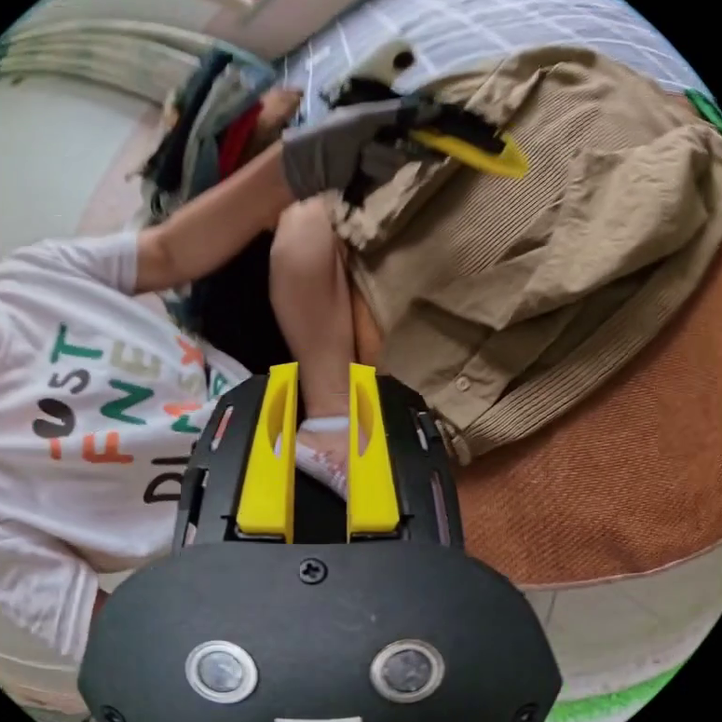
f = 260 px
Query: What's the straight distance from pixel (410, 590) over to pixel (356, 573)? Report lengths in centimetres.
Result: Approximately 1.2 centimetres
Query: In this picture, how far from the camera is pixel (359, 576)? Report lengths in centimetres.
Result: Approximately 4.2 centimetres
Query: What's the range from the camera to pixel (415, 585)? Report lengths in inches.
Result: Approximately 1.6 inches
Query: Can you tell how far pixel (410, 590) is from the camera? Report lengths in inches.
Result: Approximately 1.6 inches
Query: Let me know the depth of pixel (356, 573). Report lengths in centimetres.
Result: Approximately 4.3 centimetres
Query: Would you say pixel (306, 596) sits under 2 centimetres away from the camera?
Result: No
